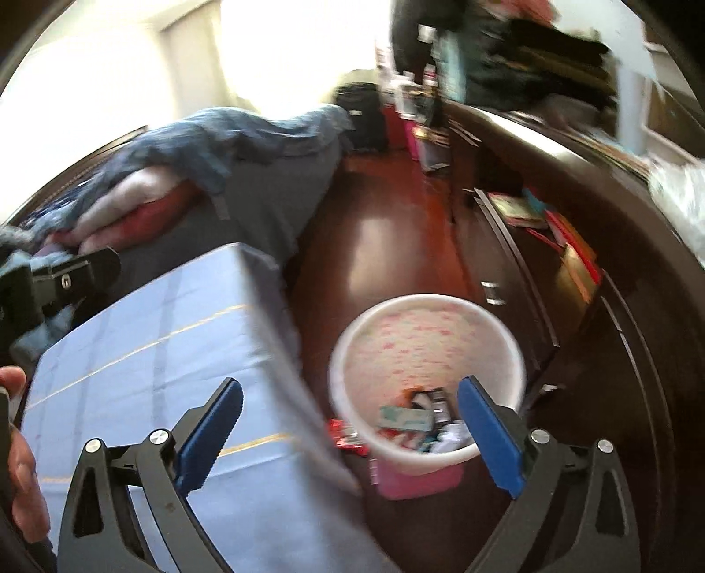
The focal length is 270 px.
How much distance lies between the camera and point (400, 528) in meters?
0.428

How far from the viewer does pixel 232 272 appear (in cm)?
33.2

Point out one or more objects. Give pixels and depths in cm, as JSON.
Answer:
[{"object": "pink-and-white trash bin", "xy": [428, 383], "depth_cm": 48.3}, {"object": "wooden floor", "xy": [379, 238], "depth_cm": 126.2}]

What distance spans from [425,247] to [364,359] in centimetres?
92.6

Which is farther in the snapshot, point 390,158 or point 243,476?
point 390,158

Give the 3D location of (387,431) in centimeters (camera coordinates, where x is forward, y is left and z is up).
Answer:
(43.7, -6.9, -22.7)

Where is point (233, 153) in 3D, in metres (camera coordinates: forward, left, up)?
(0.583, 0.300, 0.390)

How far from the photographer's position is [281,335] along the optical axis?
587 mm

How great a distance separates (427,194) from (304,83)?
1929 millimetres

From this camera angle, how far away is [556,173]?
26.6 cm

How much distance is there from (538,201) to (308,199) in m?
0.924

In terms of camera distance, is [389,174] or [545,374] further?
[389,174]

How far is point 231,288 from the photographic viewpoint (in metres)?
0.305

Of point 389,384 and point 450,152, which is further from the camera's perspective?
point 450,152

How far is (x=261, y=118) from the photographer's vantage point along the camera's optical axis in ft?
2.276

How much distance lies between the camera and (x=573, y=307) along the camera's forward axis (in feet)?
1.197

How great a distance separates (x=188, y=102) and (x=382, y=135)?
8.005 ft

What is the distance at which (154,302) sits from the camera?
319mm
